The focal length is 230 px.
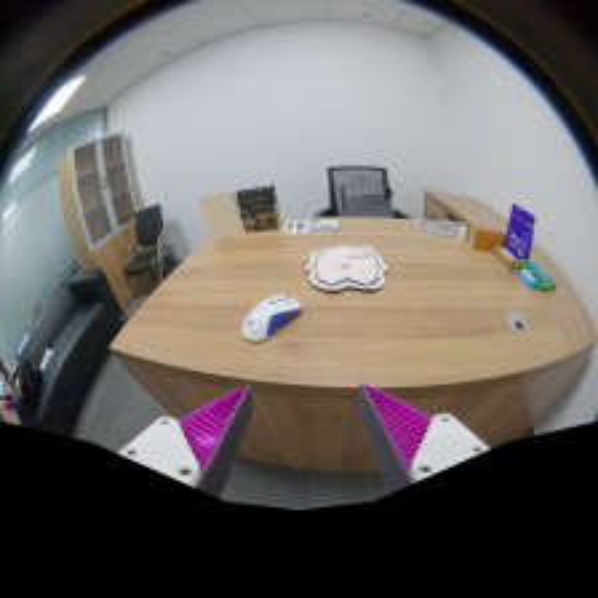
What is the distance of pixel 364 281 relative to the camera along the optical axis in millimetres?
360

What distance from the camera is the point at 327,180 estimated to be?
1641mm

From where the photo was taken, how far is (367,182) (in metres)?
1.179

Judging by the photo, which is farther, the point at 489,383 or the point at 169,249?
the point at 169,249

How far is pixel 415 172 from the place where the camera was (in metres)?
1.443

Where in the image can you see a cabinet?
(102, 193)

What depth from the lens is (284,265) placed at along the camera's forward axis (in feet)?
1.533

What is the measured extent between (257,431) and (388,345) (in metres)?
0.332

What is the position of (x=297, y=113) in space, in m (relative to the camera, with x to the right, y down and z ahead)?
(-0.013, -1.400, 1.352)

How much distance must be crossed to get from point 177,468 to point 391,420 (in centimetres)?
10.3

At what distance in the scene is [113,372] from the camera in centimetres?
110.9

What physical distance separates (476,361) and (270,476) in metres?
0.816

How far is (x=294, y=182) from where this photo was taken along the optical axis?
169.8 cm

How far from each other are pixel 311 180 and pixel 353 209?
635mm

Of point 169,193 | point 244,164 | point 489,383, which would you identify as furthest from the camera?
point 169,193

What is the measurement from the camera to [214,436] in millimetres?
89

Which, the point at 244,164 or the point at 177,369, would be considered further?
the point at 244,164

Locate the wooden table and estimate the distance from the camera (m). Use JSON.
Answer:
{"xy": [348, 343], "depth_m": 0.283}

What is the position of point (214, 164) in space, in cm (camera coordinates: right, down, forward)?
(-73.2, -116.2, 168.6)

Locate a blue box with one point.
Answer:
(519, 233)
